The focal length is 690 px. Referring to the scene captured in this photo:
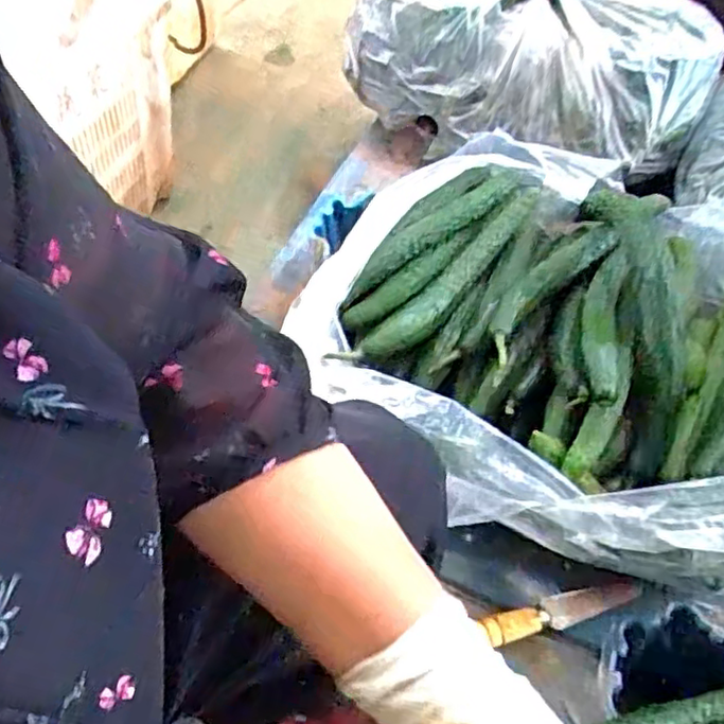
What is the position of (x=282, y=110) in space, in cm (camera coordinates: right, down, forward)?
(-15.5, -48.3, 132.4)

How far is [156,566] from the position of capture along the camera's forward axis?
209 mm

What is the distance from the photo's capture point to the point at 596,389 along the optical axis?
1.859ft

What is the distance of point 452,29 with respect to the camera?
3.172 ft

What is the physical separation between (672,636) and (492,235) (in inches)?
16.42

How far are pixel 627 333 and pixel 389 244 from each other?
0.231 m

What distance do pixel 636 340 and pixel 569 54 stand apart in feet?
1.813

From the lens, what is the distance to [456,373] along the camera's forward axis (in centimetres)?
65.3

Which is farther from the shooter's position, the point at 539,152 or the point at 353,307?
the point at 539,152

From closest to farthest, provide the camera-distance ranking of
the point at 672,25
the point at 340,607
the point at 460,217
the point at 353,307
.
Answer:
the point at 340,607, the point at 353,307, the point at 460,217, the point at 672,25

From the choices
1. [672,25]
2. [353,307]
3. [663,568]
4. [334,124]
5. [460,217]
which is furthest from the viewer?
[334,124]

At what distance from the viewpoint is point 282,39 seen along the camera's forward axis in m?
1.456

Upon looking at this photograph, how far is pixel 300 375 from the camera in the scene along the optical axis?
0.321 metres

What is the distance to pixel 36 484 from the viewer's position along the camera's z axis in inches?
6.79

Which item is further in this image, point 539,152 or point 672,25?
point 672,25

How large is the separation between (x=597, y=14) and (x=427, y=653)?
0.916 meters

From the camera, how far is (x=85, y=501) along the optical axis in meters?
0.183

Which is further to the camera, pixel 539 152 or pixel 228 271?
pixel 539 152

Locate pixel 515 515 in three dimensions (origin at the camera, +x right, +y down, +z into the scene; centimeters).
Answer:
(12.0, 12.2, 56.1)

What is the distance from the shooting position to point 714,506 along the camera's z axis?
52.2 cm

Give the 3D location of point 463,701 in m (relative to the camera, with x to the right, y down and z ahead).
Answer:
(0.042, 0.142, 0.292)

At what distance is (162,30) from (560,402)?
2.380ft

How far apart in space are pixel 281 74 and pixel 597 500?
115.0 cm
